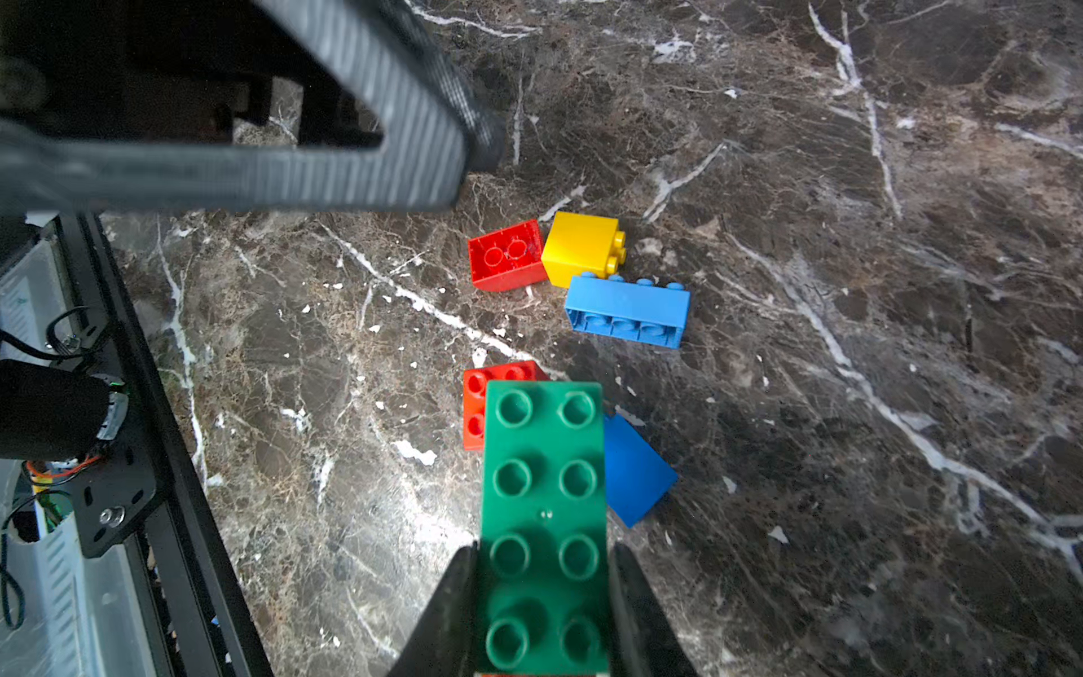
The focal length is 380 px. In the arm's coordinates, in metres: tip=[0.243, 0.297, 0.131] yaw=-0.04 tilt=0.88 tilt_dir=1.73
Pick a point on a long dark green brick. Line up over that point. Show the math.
Long dark green brick: pixel (542, 480)
Going straight down, the gripper lands at: (538, 564)
Gap right in the picture ~ 0.003 m
Gap up in the picture ~ 0.018 m
Picture right, in the arm's axes = (cos(yaw), sin(yaw)) = (cos(-0.04), sin(-0.04)) = (0.999, -0.040)
Picture up, in the arm's axes = (-sin(yaw), cos(yaw)) = (0.040, 0.999)
Move = gap right * picture right + gap up * picture up = 0.003 * (0.999, -0.040) + 0.018 * (0.040, 0.999) = (0.004, 0.018) m
Target = tip + move = (0.243, 0.297) + (0.004, 0.018) = (0.247, 0.315) m
Distance to move = sqrt(0.004**2 + 0.018**2) = 0.018 m
Already lined up (within 0.02 m)? 0.018 < 0.02, so yes
